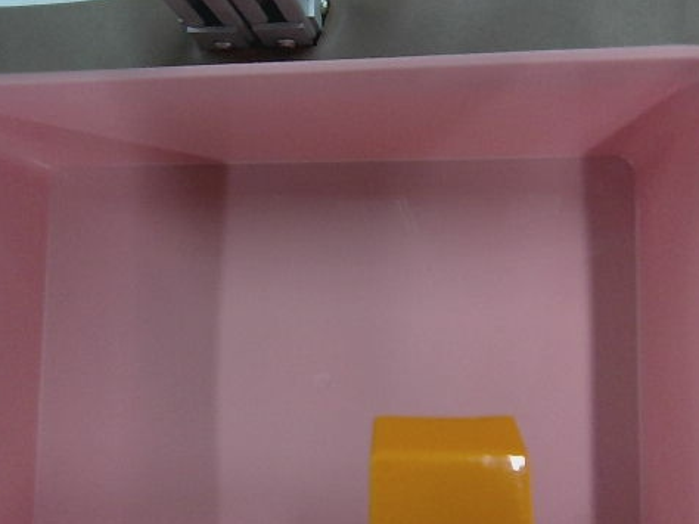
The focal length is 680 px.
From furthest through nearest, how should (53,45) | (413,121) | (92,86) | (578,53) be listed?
(53,45), (413,121), (92,86), (578,53)

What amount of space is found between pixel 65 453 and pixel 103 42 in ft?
0.72

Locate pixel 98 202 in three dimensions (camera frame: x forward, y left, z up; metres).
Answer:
(0.368, 0.132, 0.031)

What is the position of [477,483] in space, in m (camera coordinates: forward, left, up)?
(0.131, -0.025, -0.043)

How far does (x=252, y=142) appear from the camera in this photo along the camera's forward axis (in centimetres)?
32.4

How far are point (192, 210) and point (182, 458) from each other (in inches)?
4.94

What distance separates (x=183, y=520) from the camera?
13.43 inches

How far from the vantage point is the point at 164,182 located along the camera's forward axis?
362 mm

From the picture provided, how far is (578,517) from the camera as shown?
306 mm

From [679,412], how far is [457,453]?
16.4cm

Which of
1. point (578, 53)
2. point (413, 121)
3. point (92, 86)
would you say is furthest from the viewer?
point (413, 121)

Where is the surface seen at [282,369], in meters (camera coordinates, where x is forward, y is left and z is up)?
(0.340, 0.033, -0.054)

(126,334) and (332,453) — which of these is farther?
(126,334)

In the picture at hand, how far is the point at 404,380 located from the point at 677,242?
0.14 m

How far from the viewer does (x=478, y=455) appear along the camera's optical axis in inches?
5.21

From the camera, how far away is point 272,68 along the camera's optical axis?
0.25 metres

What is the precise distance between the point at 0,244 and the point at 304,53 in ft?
0.58

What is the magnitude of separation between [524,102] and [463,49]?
0.286ft

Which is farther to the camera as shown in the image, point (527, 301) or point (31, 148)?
point (31, 148)

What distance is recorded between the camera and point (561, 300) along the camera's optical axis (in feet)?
1.04

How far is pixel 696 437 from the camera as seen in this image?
0.776 feet

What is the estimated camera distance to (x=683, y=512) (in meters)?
0.25
